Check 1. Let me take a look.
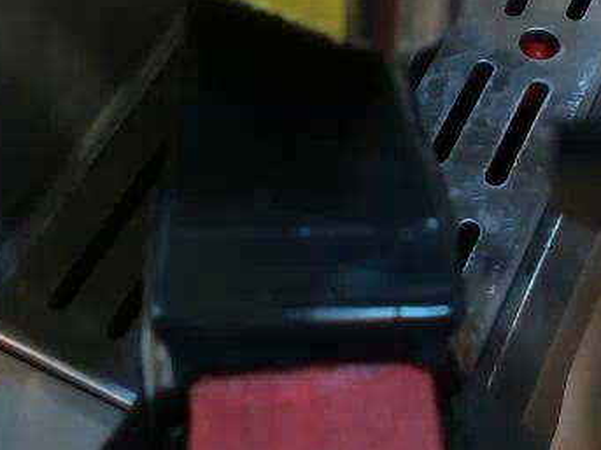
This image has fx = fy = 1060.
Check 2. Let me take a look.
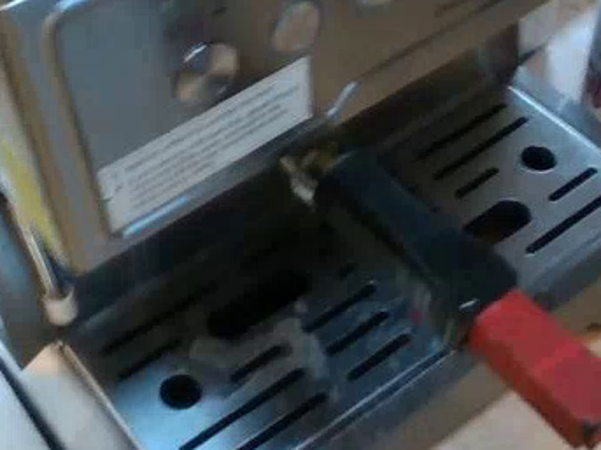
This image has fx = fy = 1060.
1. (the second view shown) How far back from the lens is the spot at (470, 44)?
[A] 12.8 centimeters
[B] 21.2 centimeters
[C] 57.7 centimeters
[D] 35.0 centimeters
D
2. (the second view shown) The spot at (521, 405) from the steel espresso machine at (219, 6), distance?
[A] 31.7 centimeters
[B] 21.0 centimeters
A
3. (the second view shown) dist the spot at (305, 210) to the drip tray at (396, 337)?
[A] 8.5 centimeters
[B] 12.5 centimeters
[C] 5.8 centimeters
A
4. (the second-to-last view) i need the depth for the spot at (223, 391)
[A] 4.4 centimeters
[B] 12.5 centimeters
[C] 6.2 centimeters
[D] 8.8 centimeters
D
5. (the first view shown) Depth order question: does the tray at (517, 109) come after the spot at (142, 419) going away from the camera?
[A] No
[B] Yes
B
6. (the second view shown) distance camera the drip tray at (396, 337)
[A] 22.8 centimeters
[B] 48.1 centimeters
B
